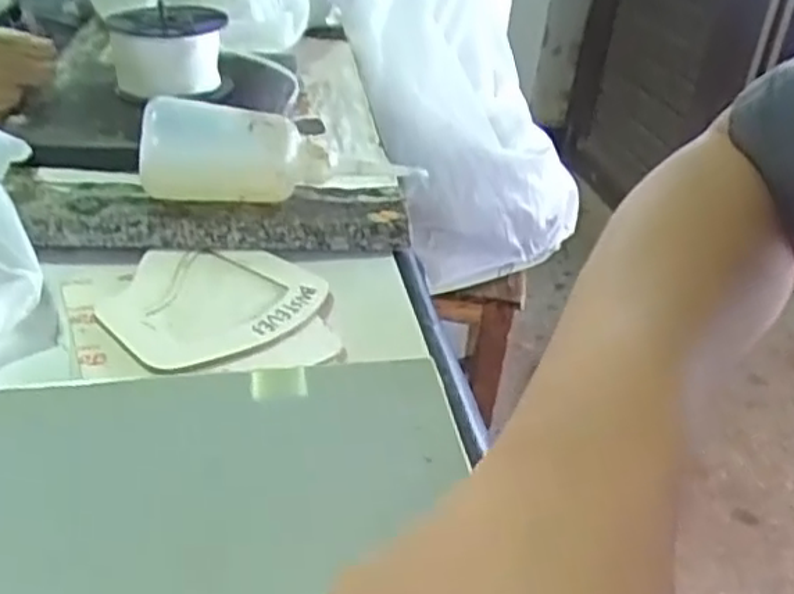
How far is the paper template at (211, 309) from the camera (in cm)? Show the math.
Opposite edges: (93, 308), (322, 306)
Actual span ≈ 13.6 cm
Span in the image = √((322 - 93)² + (308 - 306)²) = 229 px
Focal length ≈ 850 px
Depth = focal length × actual span / span in the image = 850 × 13.6 / 229 = 50.5 cm
